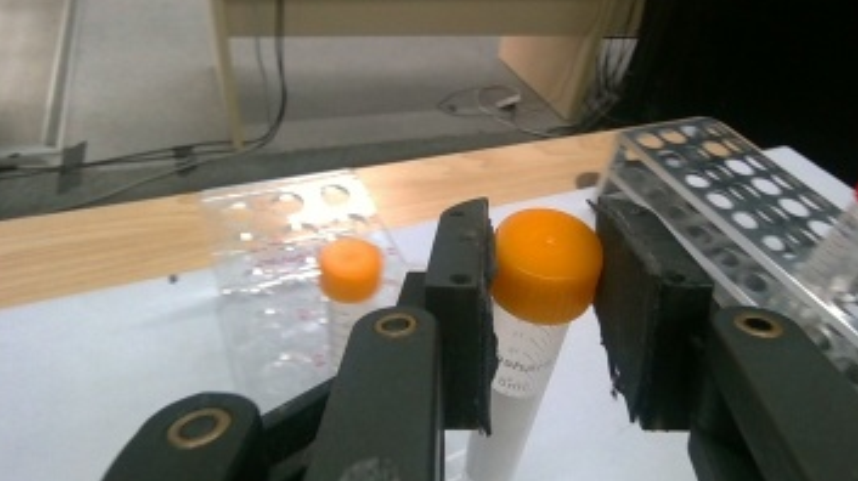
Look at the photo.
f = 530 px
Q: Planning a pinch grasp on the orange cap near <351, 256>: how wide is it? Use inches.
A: 0.7 inches
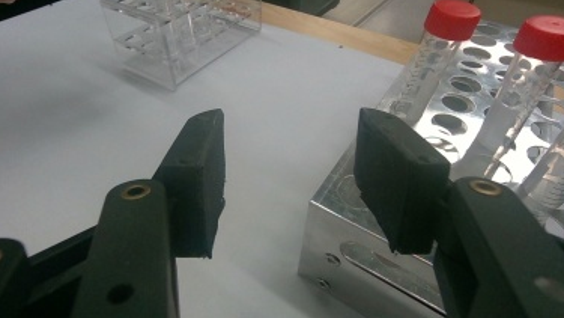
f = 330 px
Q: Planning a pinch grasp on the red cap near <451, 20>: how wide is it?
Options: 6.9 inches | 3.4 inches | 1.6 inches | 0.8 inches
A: 0.8 inches
